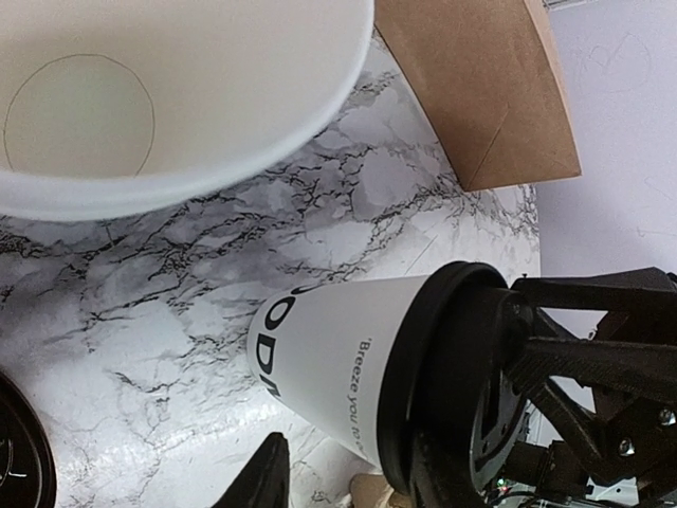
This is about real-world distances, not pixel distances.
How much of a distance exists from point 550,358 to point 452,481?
0.179ft

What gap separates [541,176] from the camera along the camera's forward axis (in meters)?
0.277

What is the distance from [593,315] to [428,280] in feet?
1.889

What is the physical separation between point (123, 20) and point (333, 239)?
6.44 inches

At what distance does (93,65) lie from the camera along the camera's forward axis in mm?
102

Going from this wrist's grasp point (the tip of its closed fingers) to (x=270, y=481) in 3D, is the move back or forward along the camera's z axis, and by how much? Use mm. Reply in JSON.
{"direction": "back", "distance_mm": 21}

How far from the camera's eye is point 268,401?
18.4 cm

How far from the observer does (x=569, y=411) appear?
102 mm

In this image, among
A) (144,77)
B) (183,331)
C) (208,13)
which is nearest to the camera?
(208,13)

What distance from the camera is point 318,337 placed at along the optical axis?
130mm

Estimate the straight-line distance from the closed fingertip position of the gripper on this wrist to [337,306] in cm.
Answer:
5.5

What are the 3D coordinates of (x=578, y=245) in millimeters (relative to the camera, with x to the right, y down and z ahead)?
(408, -28, 535)

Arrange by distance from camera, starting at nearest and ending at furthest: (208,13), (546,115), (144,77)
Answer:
(208,13) < (144,77) < (546,115)

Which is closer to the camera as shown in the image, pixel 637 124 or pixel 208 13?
pixel 208 13

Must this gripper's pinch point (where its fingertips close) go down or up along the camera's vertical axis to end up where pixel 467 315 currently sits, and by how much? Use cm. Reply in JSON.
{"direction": "up", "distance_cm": 3.7}

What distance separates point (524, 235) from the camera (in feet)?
1.535

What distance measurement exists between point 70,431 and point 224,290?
10.2 centimetres

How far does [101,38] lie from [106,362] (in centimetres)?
13.2

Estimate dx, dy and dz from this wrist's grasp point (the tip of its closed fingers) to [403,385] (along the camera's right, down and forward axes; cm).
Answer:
(1.5, -1.8, 0.2)

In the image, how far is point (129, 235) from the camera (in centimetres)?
13.6

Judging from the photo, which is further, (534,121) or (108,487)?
(534,121)

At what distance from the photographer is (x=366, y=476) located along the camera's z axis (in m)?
0.225

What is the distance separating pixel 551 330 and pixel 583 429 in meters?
0.045

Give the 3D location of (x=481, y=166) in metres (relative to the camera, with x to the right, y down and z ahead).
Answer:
(0.126, -0.087, 0.305)

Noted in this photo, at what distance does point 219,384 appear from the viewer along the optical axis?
16.5 centimetres

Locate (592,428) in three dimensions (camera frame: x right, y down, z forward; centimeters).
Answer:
(9.5, 6.4, 10.4)

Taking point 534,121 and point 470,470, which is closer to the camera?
point 470,470
